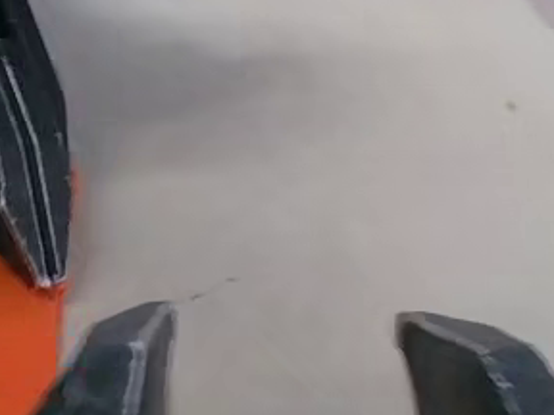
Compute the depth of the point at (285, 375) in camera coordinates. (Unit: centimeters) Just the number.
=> 16.1
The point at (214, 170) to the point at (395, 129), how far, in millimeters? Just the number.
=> 67
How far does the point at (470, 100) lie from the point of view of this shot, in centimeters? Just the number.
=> 26.0
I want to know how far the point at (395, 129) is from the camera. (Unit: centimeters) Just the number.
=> 23.4
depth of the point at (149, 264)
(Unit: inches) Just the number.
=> 6.7
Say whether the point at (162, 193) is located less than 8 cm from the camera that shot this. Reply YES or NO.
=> NO
